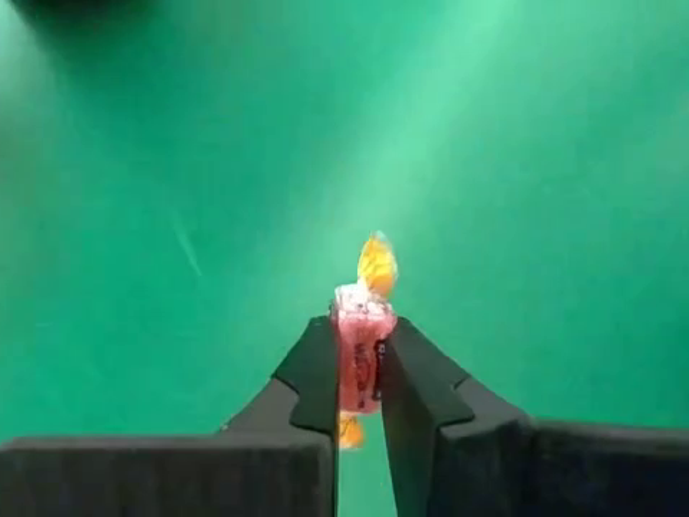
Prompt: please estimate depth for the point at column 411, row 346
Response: Close to 8.8 cm.

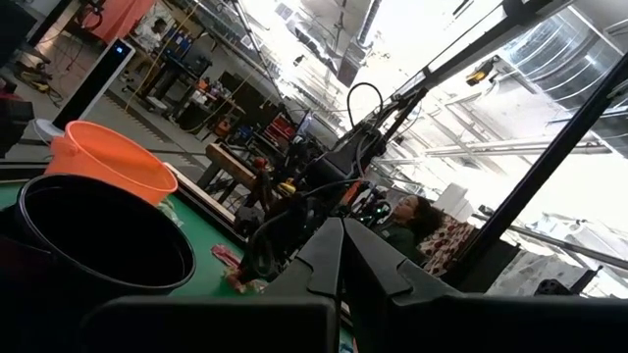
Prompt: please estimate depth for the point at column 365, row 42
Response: Close to 409.6 cm.

